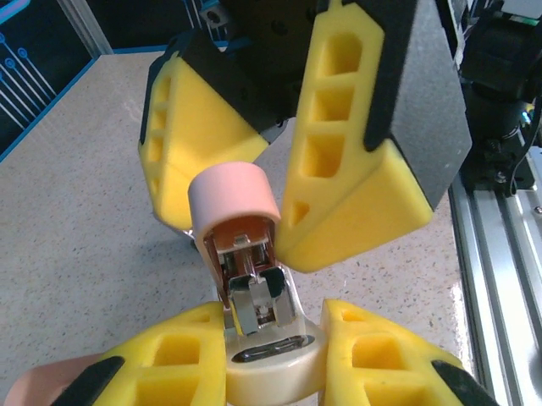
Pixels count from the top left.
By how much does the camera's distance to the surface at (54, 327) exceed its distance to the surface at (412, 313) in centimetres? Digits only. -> 5.0
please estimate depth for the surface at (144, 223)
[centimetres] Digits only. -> 42.7
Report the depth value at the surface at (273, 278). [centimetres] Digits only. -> 7.8
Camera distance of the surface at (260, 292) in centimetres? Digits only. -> 7.6
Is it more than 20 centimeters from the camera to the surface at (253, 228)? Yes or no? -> No.
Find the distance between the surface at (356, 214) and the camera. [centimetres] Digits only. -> 7.5
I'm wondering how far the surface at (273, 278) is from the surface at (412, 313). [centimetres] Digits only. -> 27.5
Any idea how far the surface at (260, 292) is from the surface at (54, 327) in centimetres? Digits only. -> 38.1
